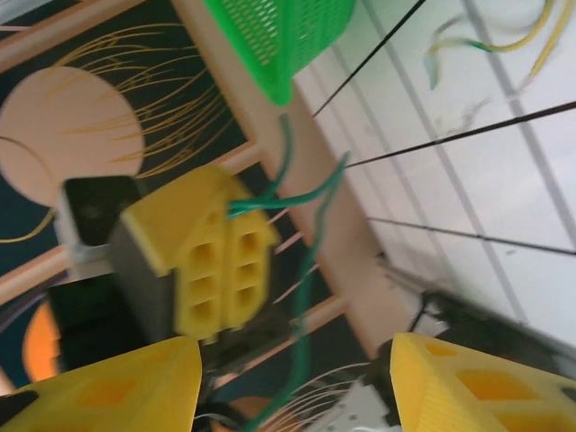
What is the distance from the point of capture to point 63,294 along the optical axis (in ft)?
0.50

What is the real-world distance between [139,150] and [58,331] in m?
0.58

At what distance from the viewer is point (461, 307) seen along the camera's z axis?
0.45m

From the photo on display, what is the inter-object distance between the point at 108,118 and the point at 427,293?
2.036 ft

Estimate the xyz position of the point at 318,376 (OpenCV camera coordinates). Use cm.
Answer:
(6.2, 33.0, 73.6)

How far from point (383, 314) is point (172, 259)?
2.298 feet

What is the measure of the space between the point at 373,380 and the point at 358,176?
0.974 feet

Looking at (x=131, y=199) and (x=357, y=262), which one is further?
(x=357, y=262)

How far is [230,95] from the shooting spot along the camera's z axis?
0.68 m

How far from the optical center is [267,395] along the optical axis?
2.280 feet

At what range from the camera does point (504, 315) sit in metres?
0.37

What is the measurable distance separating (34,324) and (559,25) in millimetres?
825

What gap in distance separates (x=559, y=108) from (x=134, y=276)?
23.2cm

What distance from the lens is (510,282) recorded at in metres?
0.33

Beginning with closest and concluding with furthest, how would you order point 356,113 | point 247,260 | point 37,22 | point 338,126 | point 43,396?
point 43,396, point 247,260, point 356,113, point 338,126, point 37,22

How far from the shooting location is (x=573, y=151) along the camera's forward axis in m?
0.20

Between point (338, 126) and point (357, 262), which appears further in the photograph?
point (357, 262)

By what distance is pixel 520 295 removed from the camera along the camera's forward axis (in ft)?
1.07

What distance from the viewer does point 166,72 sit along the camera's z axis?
66.2 cm

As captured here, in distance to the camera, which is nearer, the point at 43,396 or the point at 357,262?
the point at 43,396

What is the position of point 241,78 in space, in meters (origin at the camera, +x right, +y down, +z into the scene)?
(-0.087, -0.258, 0.677)

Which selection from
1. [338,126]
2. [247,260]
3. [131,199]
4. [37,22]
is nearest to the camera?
[247,260]

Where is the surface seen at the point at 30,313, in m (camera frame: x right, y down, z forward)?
(-0.476, 0.180, 0.655)
